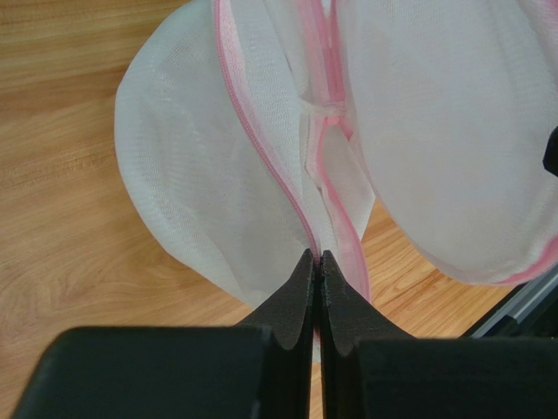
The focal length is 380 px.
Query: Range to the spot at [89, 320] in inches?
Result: 7.8 inches.
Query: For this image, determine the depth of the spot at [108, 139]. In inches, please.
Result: 8.0 inches.
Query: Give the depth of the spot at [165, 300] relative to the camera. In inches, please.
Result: 8.4 inches.
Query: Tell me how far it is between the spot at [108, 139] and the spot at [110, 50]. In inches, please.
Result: 1.8 inches.
